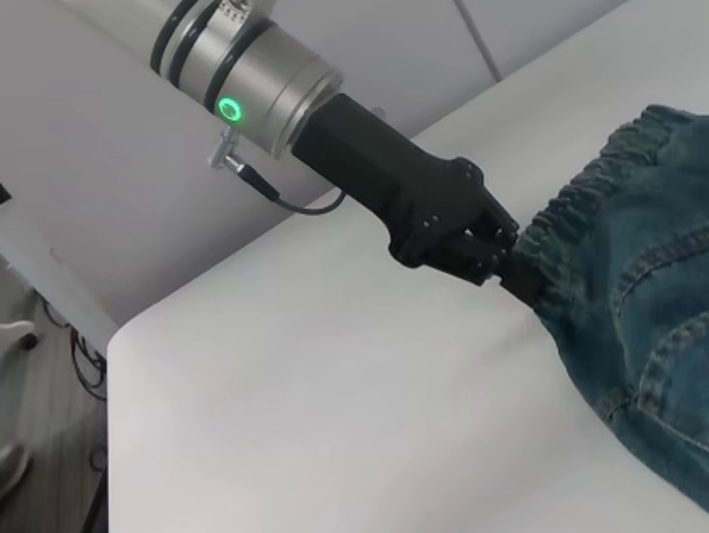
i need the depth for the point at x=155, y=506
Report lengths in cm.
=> 62.5 centimetres
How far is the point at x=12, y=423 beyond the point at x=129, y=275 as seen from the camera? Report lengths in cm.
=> 177.0 centimetres
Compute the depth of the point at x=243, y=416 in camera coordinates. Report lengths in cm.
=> 65.4 centimetres
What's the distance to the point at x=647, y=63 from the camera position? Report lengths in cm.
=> 75.5 centimetres
